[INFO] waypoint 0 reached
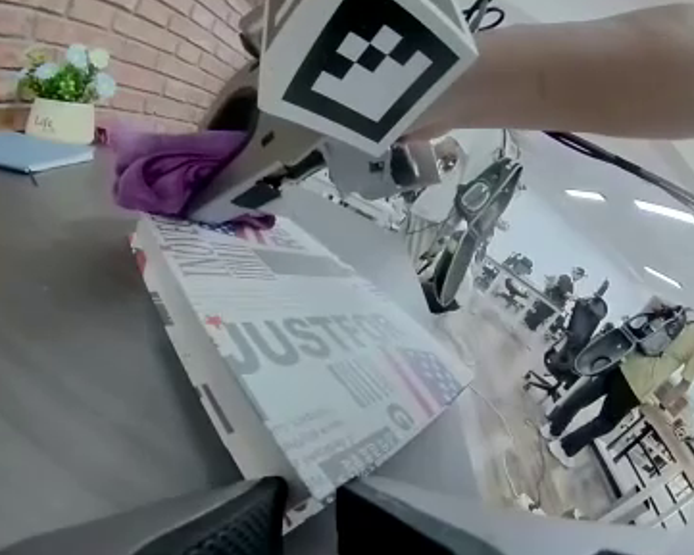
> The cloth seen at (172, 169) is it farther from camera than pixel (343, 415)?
yes
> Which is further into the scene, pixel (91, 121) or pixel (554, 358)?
pixel (554, 358)
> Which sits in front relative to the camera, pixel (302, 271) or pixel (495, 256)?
pixel (302, 271)
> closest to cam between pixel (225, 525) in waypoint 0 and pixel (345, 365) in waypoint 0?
pixel (225, 525) in waypoint 0
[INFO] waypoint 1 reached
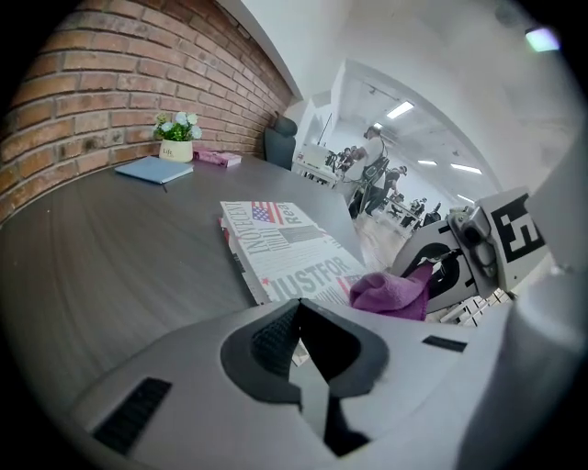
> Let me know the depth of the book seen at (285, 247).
19 cm
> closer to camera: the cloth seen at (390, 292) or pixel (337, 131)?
the cloth seen at (390, 292)
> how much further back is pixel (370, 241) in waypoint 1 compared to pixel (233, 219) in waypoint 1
224 cm
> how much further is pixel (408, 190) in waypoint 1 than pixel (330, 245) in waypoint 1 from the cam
362 cm
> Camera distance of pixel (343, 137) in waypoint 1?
395 cm
